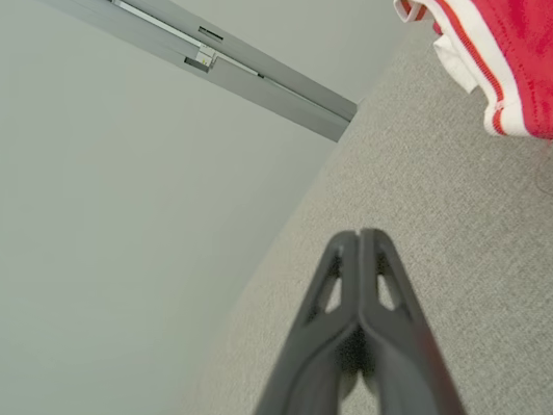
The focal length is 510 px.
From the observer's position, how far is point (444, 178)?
244 mm

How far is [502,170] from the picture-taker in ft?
0.687

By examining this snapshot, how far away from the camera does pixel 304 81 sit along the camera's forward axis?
0.547 m

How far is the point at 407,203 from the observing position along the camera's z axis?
0.876ft

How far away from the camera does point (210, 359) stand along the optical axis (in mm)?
499

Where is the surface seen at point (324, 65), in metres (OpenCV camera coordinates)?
(0.052, -0.151, 0.541)

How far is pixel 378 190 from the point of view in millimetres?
302

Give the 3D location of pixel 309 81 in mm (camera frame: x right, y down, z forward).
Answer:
(36, -134, 546)

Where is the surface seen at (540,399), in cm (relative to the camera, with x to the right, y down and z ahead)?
(8.8, 6.5, 16.4)

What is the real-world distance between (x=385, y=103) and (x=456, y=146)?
10.4 centimetres

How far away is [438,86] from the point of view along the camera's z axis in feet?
0.914

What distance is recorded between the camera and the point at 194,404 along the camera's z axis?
0.497 m

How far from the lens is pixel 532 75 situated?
6.00 inches
